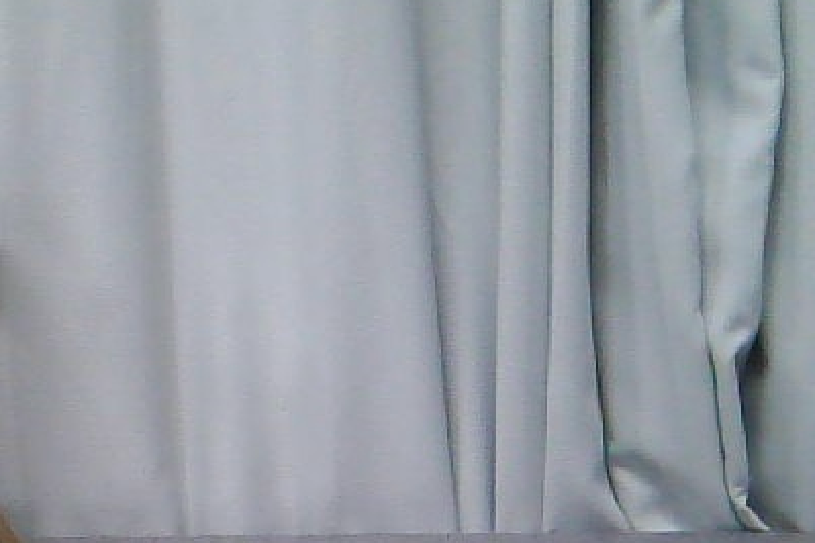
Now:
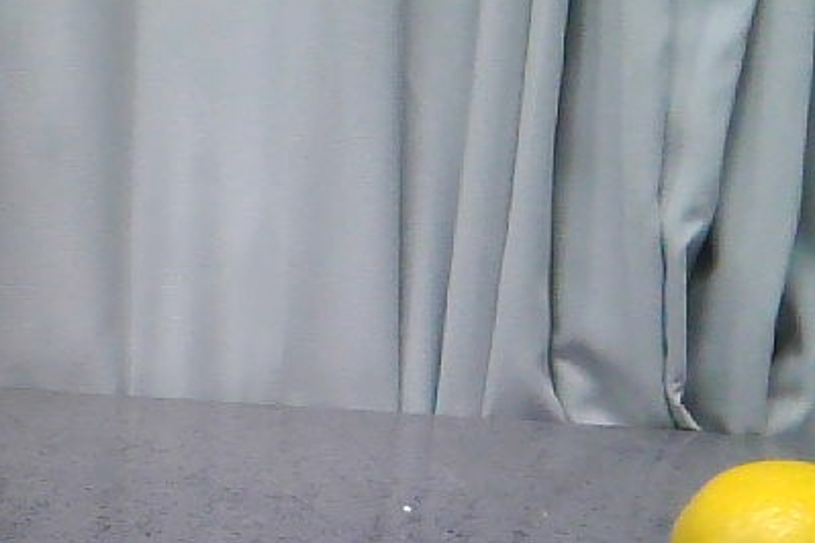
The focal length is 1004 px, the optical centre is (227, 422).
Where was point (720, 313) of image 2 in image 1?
[777, 414]
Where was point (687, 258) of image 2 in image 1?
[736, 366]
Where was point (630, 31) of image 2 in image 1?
[654, 152]
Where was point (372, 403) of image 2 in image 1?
[430, 524]
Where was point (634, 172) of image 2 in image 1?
[673, 286]
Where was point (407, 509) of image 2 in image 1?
out of view
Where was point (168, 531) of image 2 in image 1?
out of view
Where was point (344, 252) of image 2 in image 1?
[387, 382]
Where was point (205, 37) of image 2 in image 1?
[234, 189]
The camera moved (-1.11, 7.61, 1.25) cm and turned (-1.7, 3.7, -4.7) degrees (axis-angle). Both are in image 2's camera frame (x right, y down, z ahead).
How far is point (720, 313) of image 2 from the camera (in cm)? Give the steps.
Match in image 1: (777, 414)
Lens distortion: small
Without the rotation = (777, 414) rotated by (1.7, -3.7, 4.7) degrees = (696, 426)
Parallax in y = 426 − 313 = 113 px
Pixels from centre = 426 − 422 = 4 px
Depth = (focal length × move down − pixels from centre × move ahead) / parallax = (1004 × 7.61 − 4 × 1.25) / 113 = (7640.44 − 5) / 113 = 7635.44 / 113 = 67.6 cm
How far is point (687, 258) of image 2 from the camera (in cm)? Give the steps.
Match in image 1: (736, 366)
Lens distortion: small
Without the rotation = (736, 366) rotated by (1.7, -3.7, 4.7) degrees = (662, 376)
Parallax in y = 376 − 258 = 118 px
Pixels from centre = 376 − 422 = -46 px
Depth = (focal length × move down − pixels from centre × move ahead) / parallax = (1004 × 7.61 − (-46) × 1.25) / 118 = (7640.44 − (-57.5)) / 118 = 7697.94 / 118 = 65.2 cm
